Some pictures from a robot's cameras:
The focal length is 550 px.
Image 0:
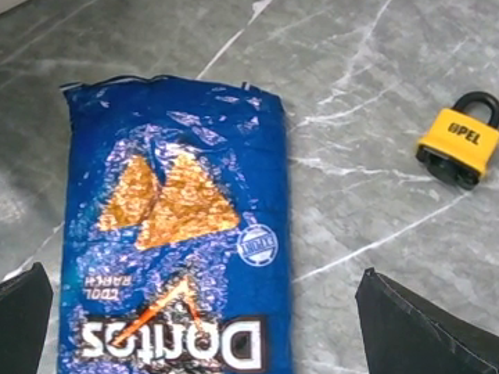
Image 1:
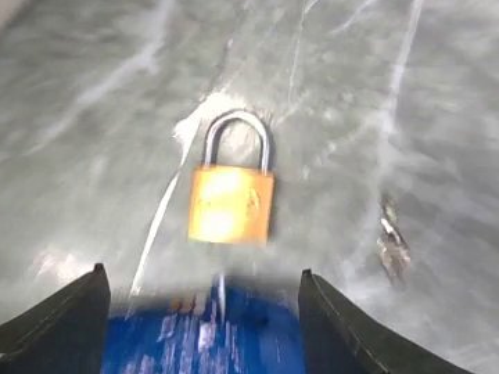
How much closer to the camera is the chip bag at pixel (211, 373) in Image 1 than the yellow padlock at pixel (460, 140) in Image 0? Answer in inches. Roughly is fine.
6 inches
